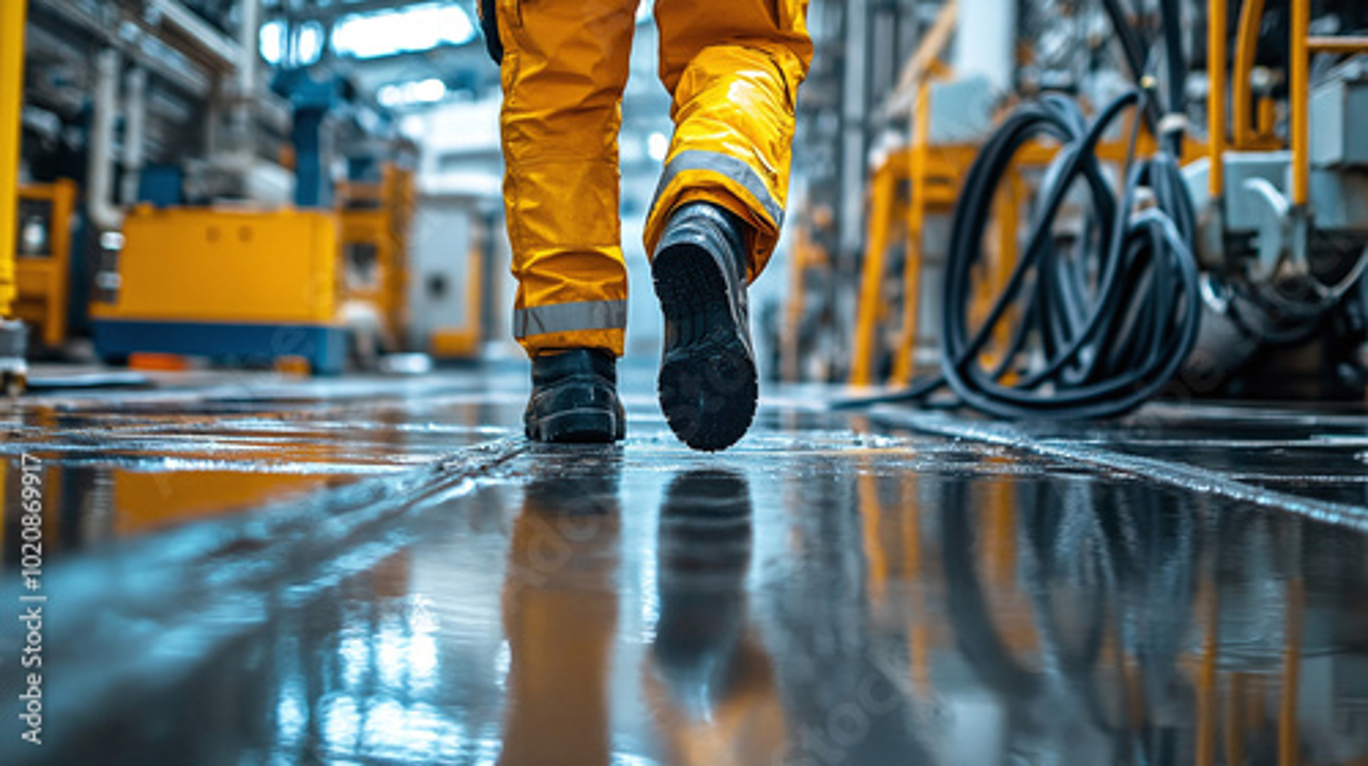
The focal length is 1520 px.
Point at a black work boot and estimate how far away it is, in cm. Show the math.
Position in the image: (704, 326)
Opposite edges: (699, 203), (712, 450)
Apparent span = √((712 - 699)² + (450 - 203)²) = 247 px
Real span ≈ 31.8 cm
Distance = focal length × real span / apparent span = 1520 × 31.8 / 247 = 195.7 cm
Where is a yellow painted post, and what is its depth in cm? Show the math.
Position in the image: (915, 239)
Opposite edges: (904, 384), (926, 83)
Apparent span = √((926 - 904)² + (384 - 83)²) = 302 px
Real span ≈ 89.8 cm
Distance = focal length × real span / apparent span = 1520 × 89.8 / 302 = 452.0 cm
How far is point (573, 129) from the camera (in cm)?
219.4
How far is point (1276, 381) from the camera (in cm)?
427.7
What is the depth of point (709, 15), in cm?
214.2
